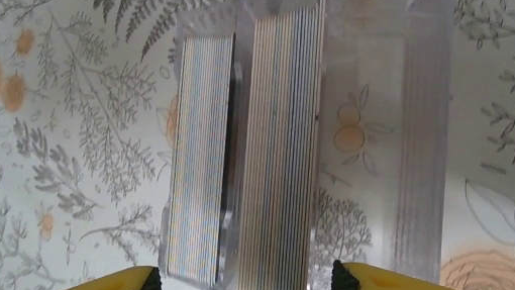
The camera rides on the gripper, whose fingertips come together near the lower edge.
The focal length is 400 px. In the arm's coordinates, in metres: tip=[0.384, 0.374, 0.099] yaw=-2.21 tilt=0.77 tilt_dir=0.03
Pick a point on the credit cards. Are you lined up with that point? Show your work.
Credit cards: pixel (285, 163)
Spot straight below the gripper: (276, 270)
Error right in the image ≈ 0.005 m
Error up in the image ≈ 0.029 m
Image right, in the arm's axes = (cos(yaw), sin(yaw)) = (cos(-2.21), sin(-2.21)) = (-0.597, -0.803)
Image up, in the arm's axes = (-sin(yaw), cos(yaw)) = (0.803, -0.597)
Move = error right * image right + error up * image up = 0.005 * (-0.597, -0.803) + 0.029 * (0.803, -0.597) = (0.020, -0.021) m
Target = tip + move = (0.384, 0.374) + (0.020, -0.021) = (0.404, 0.353) m
Length of the move = sqrt(0.020^2 + (-0.021)^2) = 0.029 m
Lined up (within 0.02 m)? 0.029 >= 0.02, so no
